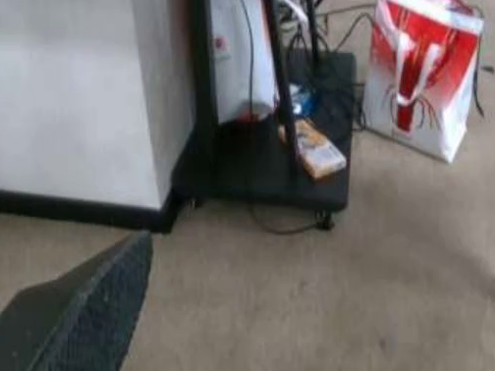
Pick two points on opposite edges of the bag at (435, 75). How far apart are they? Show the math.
Real size ≈ 27.8 cm
Opposite edges: (370, 65), (473, 81)
Size in the image = √((473 - 370)² + (81 - 65)²) = 104 px
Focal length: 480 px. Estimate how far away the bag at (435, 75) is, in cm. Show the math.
Depth = focal length × real size / size in the image = 480 × 27.8 / 104 = 128.3 cm
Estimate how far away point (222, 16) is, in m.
1.06
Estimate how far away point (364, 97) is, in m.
1.39
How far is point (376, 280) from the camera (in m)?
1.02
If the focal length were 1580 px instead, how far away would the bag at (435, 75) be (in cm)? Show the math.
Depth = focal length × real size / size in the image = 1580 × 27.8 / 104 = 422.3 cm
